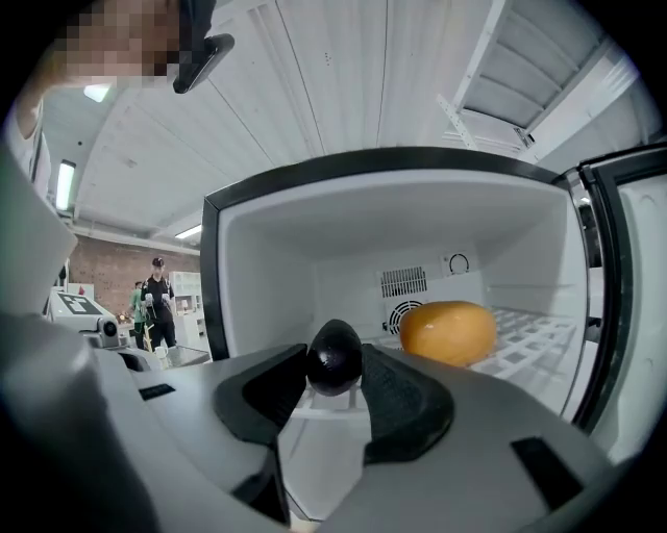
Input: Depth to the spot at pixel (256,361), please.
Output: 0.066 meters
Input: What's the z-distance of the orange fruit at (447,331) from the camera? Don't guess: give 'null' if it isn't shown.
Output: 0.104 meters
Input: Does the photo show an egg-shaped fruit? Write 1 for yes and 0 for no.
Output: 1
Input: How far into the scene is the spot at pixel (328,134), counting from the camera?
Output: 1.552 meters
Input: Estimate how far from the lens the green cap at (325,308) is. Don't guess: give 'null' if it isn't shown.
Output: null
